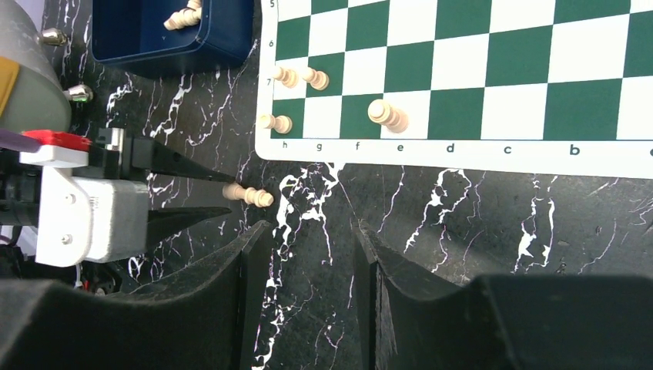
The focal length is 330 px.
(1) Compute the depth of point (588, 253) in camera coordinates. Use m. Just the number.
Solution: 0.20
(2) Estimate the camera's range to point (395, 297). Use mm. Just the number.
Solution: 63
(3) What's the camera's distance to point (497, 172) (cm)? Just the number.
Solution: 23
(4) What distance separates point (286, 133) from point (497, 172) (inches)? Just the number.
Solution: 7
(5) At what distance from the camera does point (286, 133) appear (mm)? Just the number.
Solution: 312
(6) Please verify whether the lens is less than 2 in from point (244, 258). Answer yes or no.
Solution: No.
